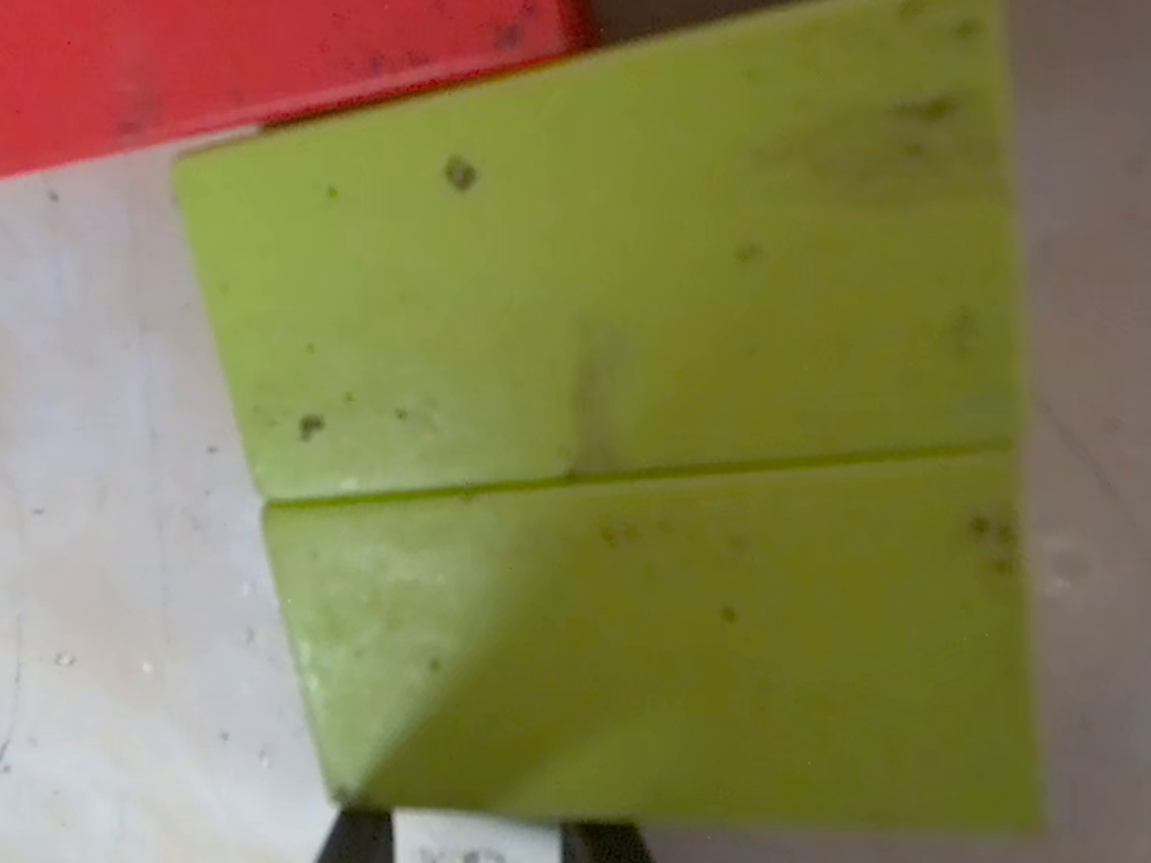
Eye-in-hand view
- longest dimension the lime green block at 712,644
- Somewhere around 5.9 centimeters.
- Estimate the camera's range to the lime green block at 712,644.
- Approximately 7.2 centimeters.
